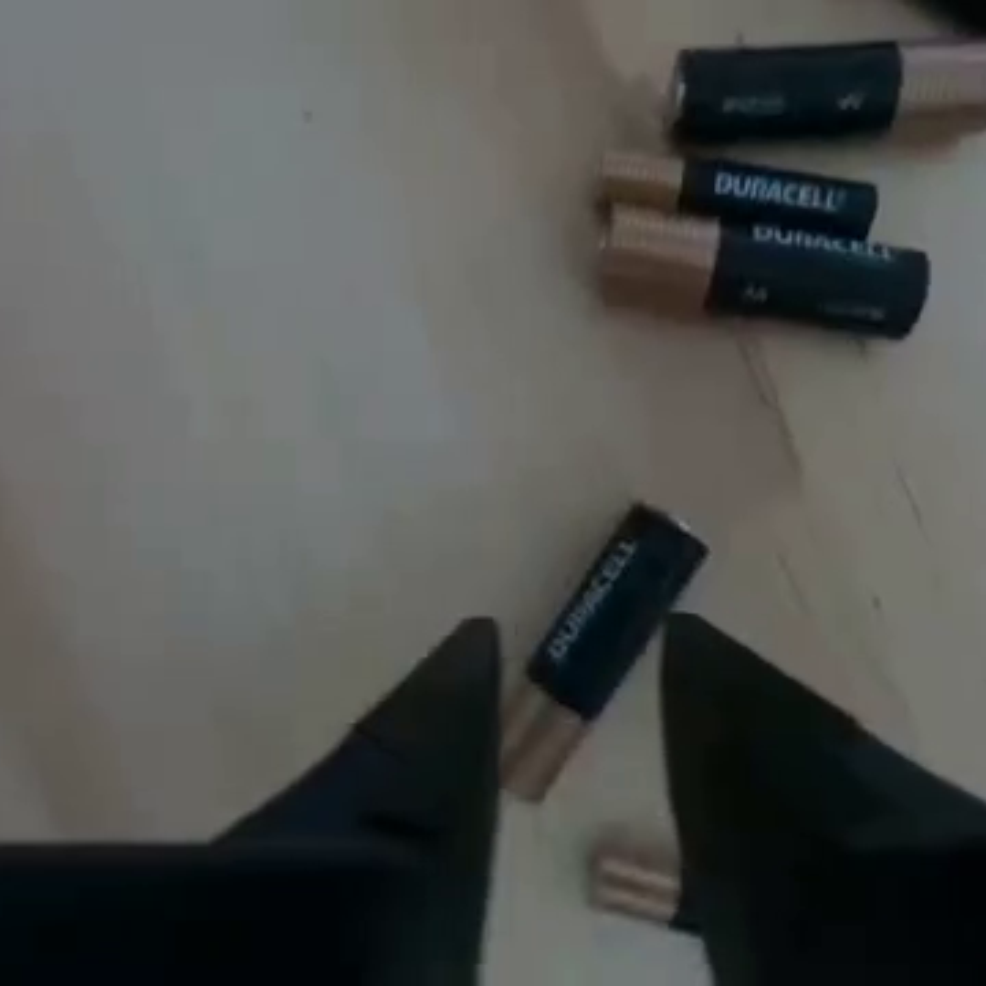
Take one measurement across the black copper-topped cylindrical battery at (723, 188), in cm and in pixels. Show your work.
True span ≈ 4.2 cm
Opposite edges: (600, 170), (874, 212)
Apparent span = √((874 - 600)² + (212 - 170)²) = 277 px
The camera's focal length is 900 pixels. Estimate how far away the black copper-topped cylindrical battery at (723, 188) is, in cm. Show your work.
Depth = focal length · true span / apparent span = 900 · 4.2 / 277 = 13.6 cm
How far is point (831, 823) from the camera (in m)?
0.060
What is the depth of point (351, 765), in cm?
6.8
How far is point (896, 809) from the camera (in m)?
0.061
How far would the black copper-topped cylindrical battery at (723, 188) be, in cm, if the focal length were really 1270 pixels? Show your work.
Depth = focal length · true span / apparent span = 1270 · 4.2 / 277 = 19.3 cm
